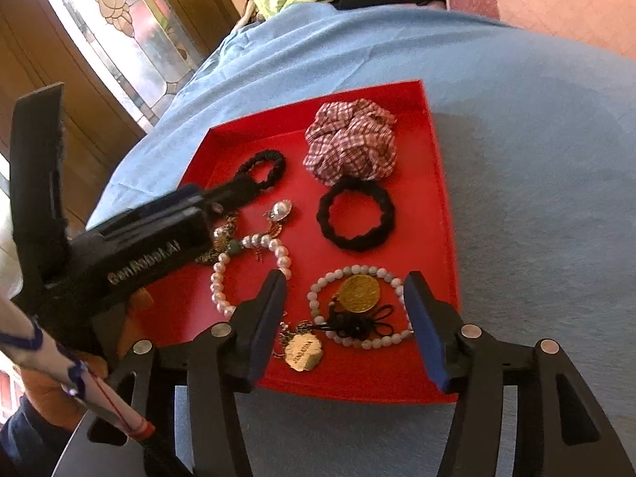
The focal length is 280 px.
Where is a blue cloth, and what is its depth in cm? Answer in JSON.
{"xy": [579, 197], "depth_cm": 14.7}
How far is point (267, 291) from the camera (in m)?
0.096
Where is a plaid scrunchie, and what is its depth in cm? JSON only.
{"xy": [350, 137], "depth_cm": 18.7}
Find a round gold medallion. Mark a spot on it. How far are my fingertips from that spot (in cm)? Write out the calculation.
Where the fingertips would meet: pixel (346, 281), depth ≈ 12.9 cm
Round gold medallion: pixel (358, 295), depth ≈ 15.8 cm
Forward = object depth - fingertip depth = 15.8 - 12.9 = 2.9 cm
Right of the fingertips ≈ 0.7 cm
Down from the fingertips ≈ 1.7 cm
Total distance = √(forward² + right² + down²) = √(2.9² + 0.7² + 1.7²) = 3.4 cm
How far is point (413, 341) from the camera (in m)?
0.137
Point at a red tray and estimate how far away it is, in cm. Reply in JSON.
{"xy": [385, 375], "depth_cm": 13.0}
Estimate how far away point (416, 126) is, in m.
0.233
